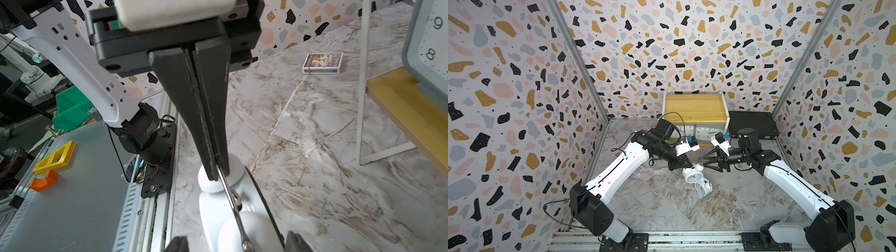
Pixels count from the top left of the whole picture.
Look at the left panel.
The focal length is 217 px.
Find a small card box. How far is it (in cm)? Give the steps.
Pixel: (321, 64)
Edge pixels: (304, 63), (340, 63)
Size in the image = 340 - 304 = 36 px
Real size: about 8.8 cm
Depth = focal length * real size / size in the image = 217 * 8.8 / 36 = 53.0 cm
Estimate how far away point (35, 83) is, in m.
1.141
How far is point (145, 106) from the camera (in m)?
0.460
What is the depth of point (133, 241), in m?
0.417
